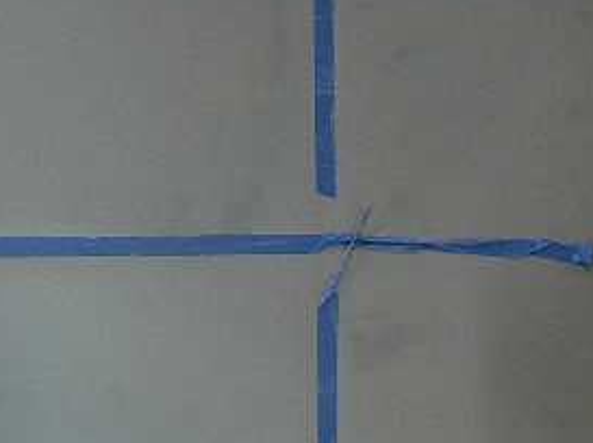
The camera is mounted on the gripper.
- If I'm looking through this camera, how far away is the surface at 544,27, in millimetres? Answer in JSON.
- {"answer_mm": 507}
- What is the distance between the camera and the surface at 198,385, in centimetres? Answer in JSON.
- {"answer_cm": 50}
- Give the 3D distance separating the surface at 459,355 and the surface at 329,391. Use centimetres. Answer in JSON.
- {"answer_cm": 7}
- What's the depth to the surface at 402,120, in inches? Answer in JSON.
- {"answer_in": 20}
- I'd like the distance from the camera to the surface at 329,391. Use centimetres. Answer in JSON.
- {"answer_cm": 50}
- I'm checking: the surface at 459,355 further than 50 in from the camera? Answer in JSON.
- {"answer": false}
